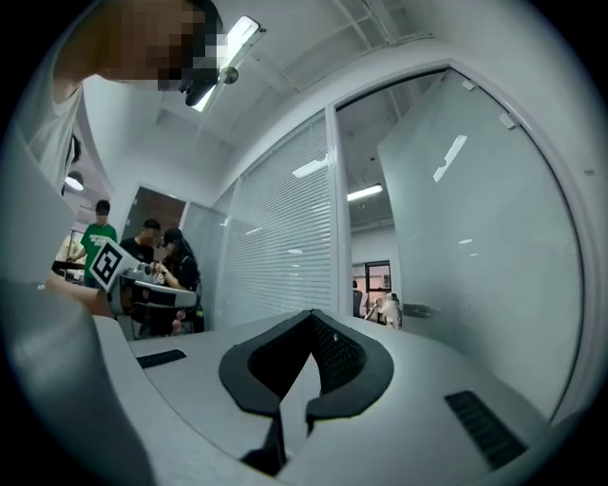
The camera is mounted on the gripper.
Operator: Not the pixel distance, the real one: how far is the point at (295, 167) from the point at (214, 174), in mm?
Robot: Just about 2470 millimeters.
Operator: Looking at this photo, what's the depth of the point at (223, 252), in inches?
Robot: Its depth is about 50.6 inches.
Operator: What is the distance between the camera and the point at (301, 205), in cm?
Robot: About 71.7 centimeters.
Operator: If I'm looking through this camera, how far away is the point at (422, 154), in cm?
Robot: Close to 41.4 centimeters.
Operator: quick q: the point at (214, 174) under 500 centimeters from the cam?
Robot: yes
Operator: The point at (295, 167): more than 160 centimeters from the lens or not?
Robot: no
